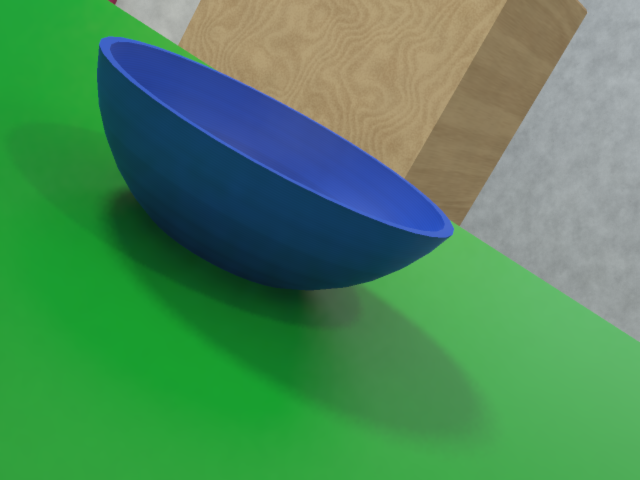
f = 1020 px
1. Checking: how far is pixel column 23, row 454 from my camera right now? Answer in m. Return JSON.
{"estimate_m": 0.149}
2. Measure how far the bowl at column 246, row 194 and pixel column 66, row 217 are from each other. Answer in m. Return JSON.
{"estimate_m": 0.046}
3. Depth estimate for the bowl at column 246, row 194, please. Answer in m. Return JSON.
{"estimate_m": 0.239}
